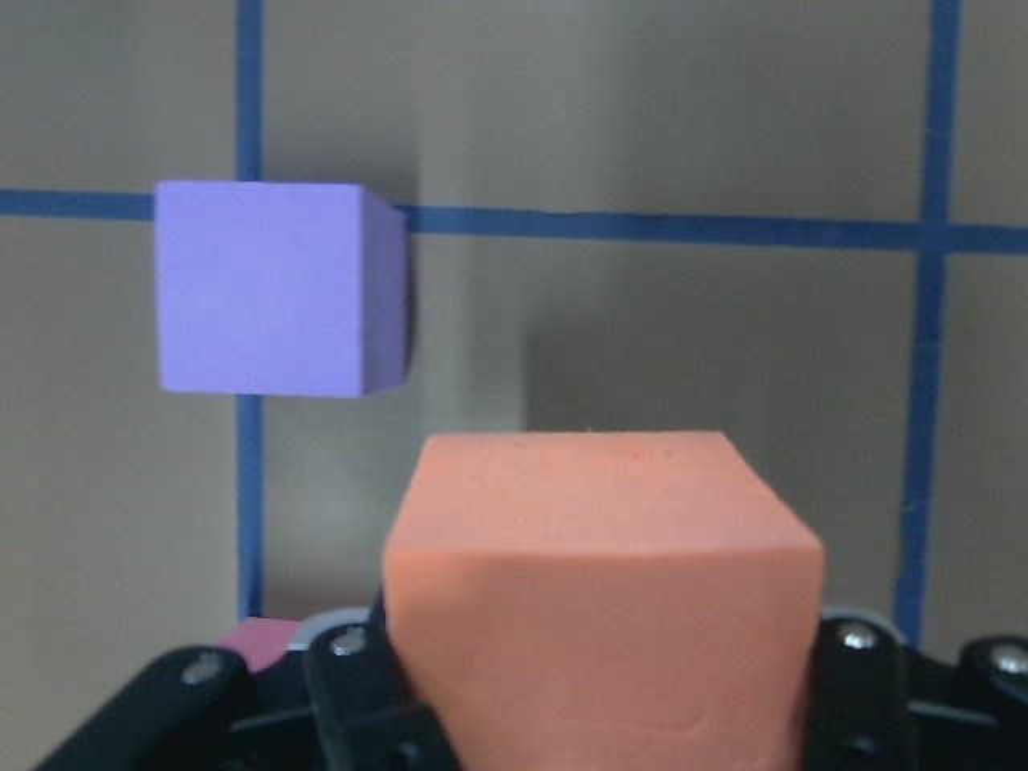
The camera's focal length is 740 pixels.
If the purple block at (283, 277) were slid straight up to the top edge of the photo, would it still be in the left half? Yes.
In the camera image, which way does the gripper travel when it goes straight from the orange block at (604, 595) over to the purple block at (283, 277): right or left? Left.
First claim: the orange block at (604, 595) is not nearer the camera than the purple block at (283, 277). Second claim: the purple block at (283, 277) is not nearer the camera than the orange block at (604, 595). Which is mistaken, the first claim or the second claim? The first claim.
